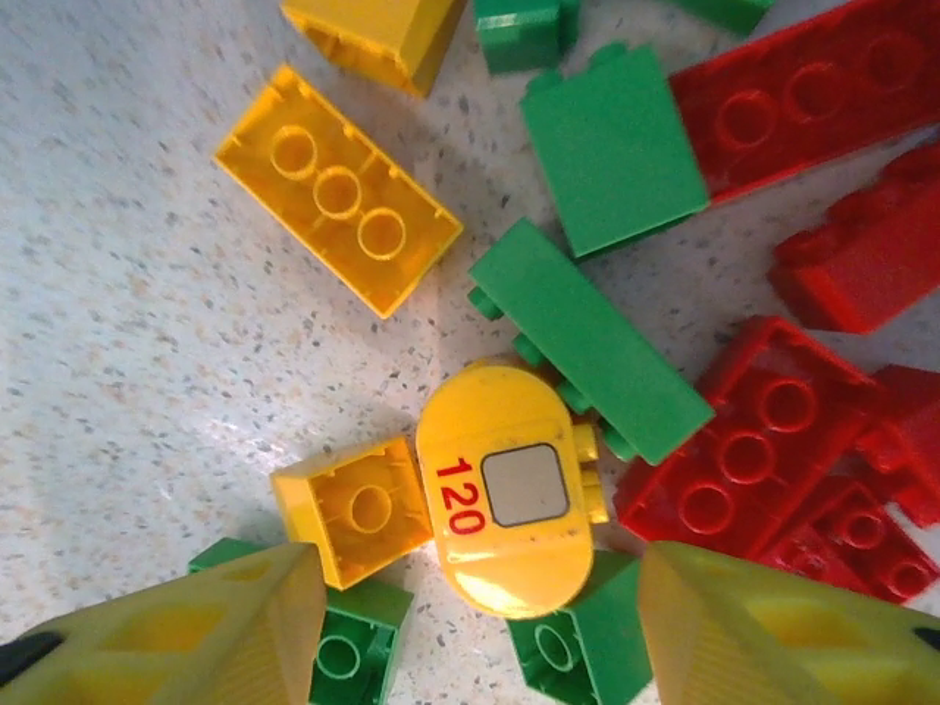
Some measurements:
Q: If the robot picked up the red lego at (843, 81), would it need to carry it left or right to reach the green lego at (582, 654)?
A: left
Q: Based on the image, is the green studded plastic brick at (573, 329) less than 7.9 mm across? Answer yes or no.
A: No
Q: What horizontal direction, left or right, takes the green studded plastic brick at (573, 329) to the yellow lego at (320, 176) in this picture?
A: left
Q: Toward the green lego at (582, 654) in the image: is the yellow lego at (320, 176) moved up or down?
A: down
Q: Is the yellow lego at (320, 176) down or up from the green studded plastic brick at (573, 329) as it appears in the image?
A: up
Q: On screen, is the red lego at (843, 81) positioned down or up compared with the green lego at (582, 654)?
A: up
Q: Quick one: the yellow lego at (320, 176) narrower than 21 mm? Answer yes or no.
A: No
